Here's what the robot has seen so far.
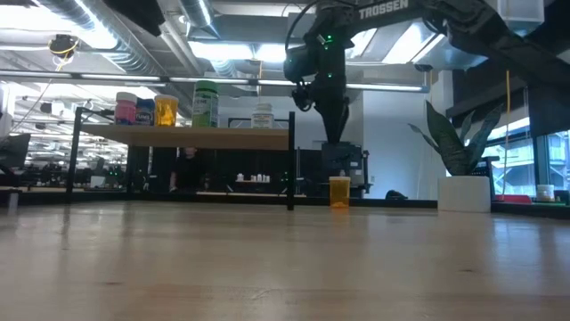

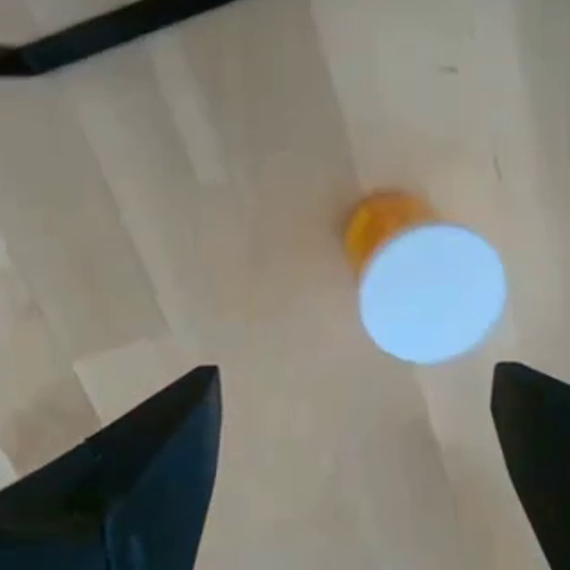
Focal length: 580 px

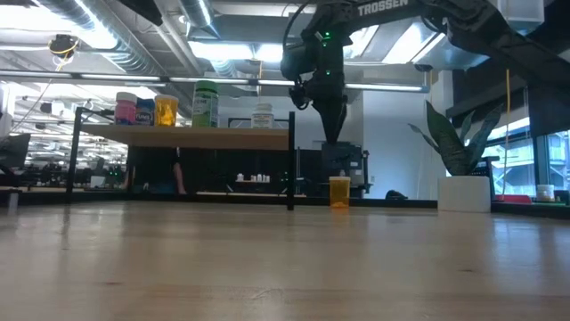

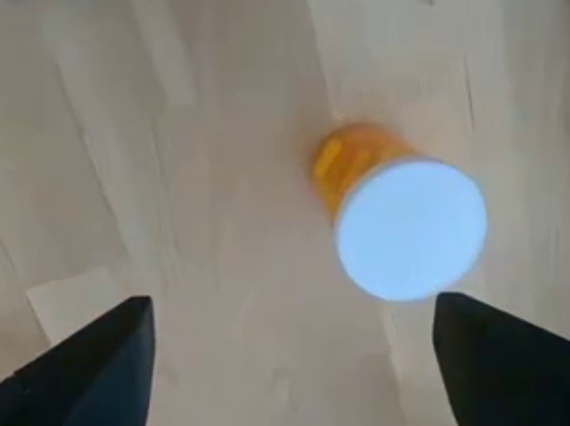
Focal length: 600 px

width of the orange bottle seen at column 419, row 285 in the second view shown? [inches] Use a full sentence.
Measured across, the orange bottle seen at column 419, row 285 in the second view shown comes to 1.6 in.
